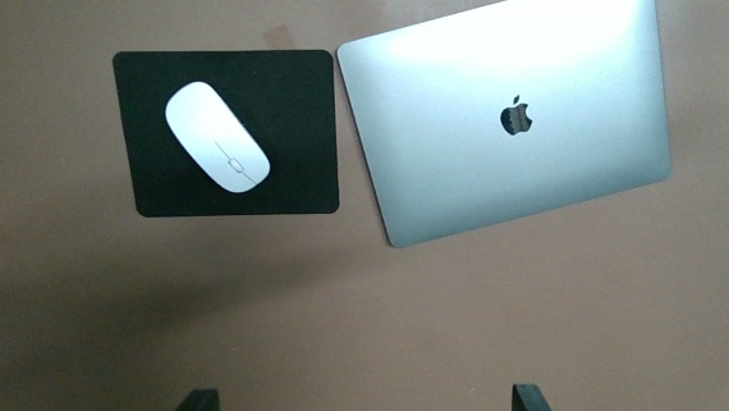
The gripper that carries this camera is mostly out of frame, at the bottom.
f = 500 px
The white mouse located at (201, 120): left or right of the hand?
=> left
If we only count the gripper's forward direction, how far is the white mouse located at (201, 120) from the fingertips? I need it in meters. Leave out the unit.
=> 0.310
